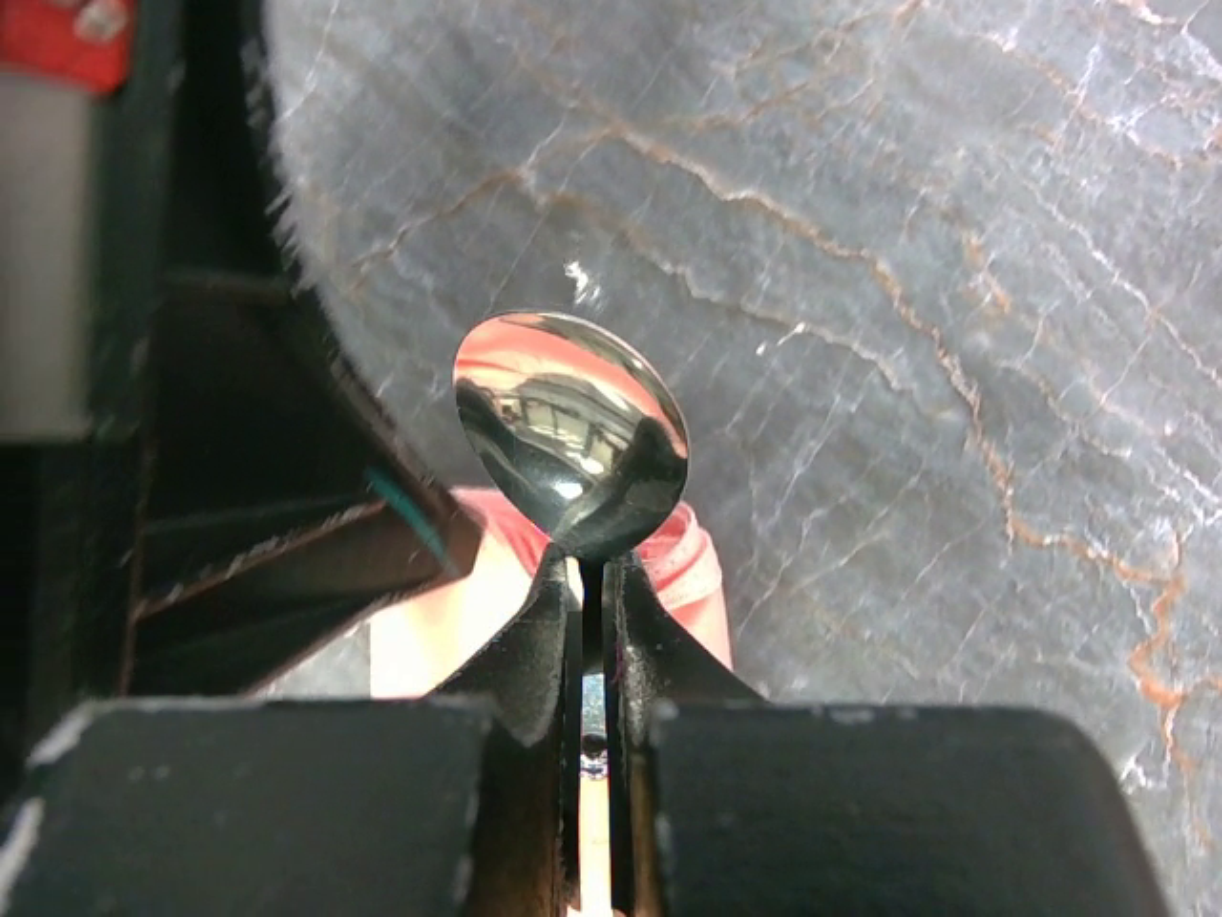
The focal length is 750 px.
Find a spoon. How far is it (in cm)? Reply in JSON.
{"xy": [569, 421], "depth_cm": 12.0}
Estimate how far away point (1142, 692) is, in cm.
16.9
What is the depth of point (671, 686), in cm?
8.1
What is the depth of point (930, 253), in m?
0.163
